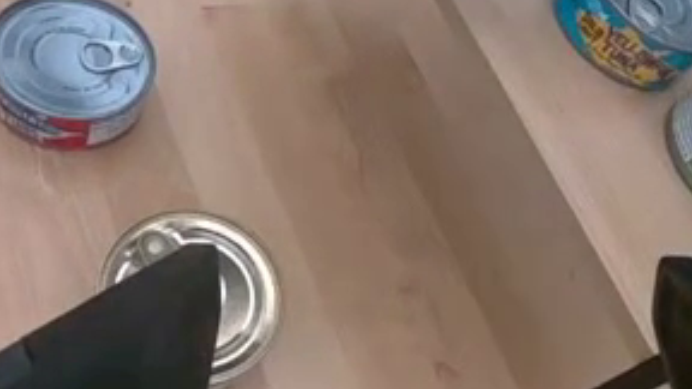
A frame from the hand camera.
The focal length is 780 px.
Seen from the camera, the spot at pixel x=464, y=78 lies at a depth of 56.4 centimetres.
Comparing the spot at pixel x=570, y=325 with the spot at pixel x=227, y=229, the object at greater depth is the spot at pixel x=570, y=325.
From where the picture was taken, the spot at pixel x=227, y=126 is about 46.4 centimetres away.
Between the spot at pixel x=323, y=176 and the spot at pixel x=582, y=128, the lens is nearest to the spot at pixel x=582, y=128.
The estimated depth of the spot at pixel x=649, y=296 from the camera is 32.0 centimetres.
